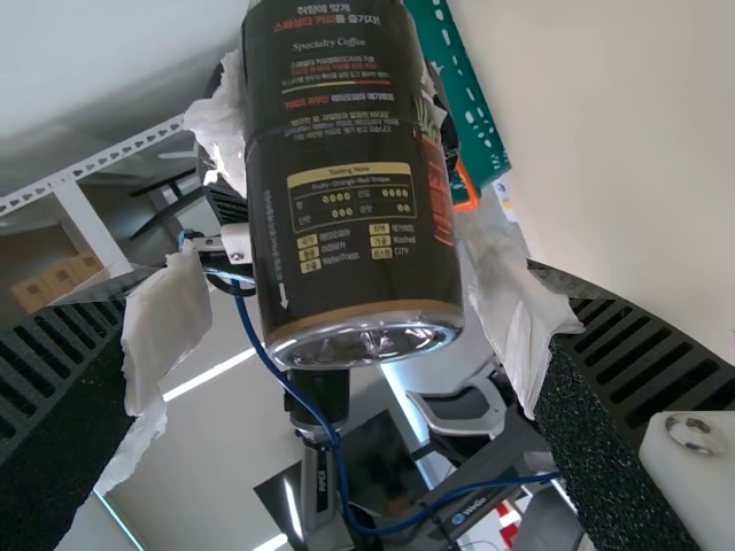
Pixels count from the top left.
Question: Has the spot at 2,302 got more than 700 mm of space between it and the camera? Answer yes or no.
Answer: yes

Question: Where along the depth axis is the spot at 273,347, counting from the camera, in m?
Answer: 0.098

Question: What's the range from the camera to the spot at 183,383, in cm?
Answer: 243.6

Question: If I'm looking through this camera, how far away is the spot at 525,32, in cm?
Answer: 42.7

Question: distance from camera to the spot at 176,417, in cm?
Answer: 247.2

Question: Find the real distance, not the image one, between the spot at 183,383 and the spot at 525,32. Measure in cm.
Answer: 245.9

